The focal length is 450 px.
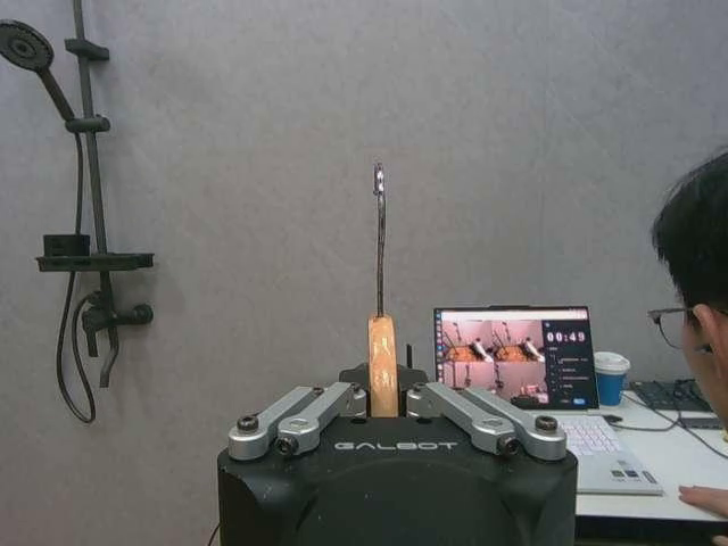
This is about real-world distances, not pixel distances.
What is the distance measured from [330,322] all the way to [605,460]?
72.2 centimetres

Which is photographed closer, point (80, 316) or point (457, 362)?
point (457, 362)

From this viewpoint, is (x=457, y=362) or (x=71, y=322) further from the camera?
(x=71, y=322)

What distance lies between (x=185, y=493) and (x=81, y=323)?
2.009 feet

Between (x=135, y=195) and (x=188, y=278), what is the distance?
0.277m

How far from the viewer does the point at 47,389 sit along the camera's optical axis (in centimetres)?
138.4

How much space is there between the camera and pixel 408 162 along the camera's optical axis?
1.170 metres

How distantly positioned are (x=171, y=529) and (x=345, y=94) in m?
1.420

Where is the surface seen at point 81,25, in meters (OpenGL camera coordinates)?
(-0.726, 0.657, -1.156)

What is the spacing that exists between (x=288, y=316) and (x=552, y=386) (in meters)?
0.700

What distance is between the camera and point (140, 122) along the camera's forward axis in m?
1.231

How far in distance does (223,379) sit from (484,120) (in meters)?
1.021

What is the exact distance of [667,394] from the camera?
1100 mm

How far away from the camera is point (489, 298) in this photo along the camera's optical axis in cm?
119.5

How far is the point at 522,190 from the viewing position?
115.1 cm

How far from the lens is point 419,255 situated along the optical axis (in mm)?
1203

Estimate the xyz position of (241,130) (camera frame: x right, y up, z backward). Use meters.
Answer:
(-0.319, 0.397, -1.204)

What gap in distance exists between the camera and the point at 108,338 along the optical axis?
4.352ft

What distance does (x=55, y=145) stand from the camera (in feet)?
4.154

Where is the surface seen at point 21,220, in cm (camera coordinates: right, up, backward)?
(-100.2, 16.9, -131.1)
